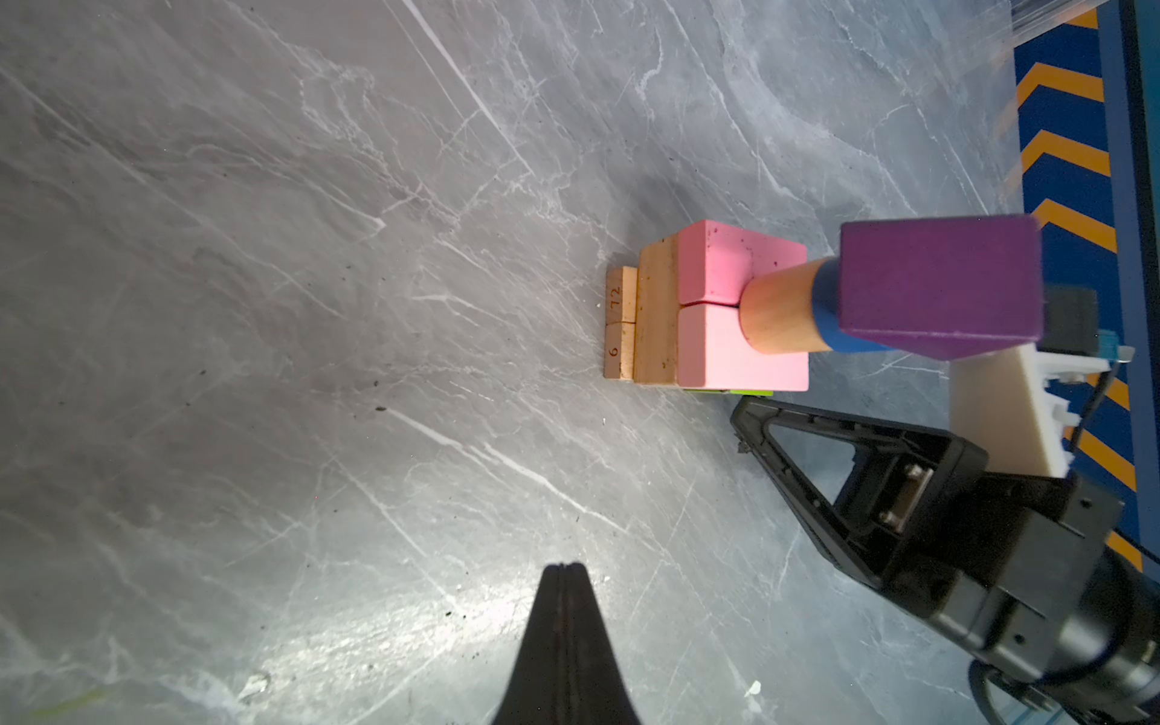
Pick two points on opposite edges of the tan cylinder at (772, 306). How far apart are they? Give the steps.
Actual size ~ 2.5 cm
Edges: (739, 307), (812, 306)
Size in the image = sqrt((812 - 739)**2 + (307 - 306)**2) = 73 px
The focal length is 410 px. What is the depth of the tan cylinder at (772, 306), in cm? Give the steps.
Distance = focal length * actual size / size in the image = 410 * 2.5 / 73 = 14.0 cm
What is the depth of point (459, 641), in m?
0.16
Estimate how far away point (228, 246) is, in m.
0.14
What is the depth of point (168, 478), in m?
0.13
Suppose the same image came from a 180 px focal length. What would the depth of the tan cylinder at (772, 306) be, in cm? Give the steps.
Distance = focal length * actual size / size in the image = 180 * 2.5 / 73 = 6.2 cm
